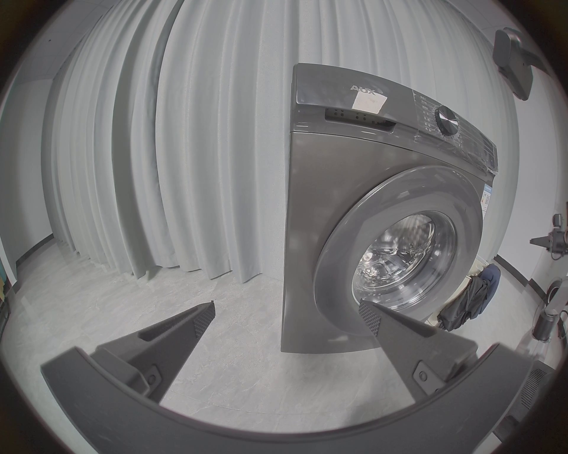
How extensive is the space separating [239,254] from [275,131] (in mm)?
615

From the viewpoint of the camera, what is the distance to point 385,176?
23.0 cm

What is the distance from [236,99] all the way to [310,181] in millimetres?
593

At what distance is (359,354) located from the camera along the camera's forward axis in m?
0.481

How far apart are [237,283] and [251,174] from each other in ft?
2.029

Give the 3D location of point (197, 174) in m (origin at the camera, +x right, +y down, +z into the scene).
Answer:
(-0.406, -0.245, 0.650)

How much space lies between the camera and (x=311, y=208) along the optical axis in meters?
0.265

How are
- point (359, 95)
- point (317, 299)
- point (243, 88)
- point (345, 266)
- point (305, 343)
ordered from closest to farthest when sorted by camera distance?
point (359, 95) < point (345, 266) < point (317, 299) < point (305, 343) < point (243, 88)

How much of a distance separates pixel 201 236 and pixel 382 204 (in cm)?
80.6

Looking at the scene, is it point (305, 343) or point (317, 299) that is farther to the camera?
point (305, 343)

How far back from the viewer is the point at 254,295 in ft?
2.585

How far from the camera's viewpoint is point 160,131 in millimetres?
565

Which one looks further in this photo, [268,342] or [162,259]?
[162,259]

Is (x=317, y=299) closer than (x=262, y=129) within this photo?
Yes

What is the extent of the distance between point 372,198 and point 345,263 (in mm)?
131

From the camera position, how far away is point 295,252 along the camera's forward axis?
30.4 centimetres

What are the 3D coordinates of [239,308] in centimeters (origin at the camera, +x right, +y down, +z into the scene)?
(-22.4, 41.3, 70.3)

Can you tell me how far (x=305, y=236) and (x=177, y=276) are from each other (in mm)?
985

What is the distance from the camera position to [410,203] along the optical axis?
0.225 meters

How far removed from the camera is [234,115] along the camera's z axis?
21.41 inches

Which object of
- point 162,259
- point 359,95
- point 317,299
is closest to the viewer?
point 359,95

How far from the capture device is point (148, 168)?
0.610 metres

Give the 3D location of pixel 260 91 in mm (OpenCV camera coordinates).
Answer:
(-104, -608, 550)
